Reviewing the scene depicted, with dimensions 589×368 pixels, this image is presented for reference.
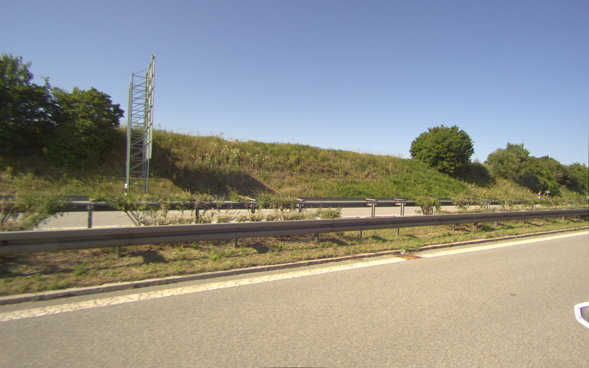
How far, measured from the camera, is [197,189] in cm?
2162

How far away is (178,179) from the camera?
72.1ft

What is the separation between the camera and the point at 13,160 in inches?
712

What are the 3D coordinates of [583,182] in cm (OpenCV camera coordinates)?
(6554, -78, 6894)

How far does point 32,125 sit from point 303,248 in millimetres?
21300

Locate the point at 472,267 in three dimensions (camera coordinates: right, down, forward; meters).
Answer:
(3.44, 1.53, 5.92)

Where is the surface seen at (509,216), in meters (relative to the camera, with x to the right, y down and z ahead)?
(7.81, 1.08, 11.11)

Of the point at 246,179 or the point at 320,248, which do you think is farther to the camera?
the point at 246,179

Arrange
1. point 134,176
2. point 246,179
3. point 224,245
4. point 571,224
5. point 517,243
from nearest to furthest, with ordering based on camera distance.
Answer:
1. point 224,245
2. point 517,243
3. point 571,224
4. point 134,176
5. point 246,179

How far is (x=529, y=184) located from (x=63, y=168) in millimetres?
63284

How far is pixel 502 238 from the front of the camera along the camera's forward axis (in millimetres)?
9632

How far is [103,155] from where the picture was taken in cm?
2105

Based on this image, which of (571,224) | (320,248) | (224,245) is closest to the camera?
(224,245)

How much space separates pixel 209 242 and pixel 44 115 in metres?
19.6

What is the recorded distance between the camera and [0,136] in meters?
18.1

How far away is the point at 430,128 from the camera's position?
144 feet

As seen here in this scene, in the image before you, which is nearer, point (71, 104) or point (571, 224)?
point (571, 224)

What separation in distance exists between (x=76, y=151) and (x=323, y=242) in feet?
65.7

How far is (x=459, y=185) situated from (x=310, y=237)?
130 ft

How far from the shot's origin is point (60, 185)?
17993 millimetres

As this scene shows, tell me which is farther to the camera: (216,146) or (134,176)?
(216,146)

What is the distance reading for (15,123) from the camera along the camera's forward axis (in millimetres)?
17378

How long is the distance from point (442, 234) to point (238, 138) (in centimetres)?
2233
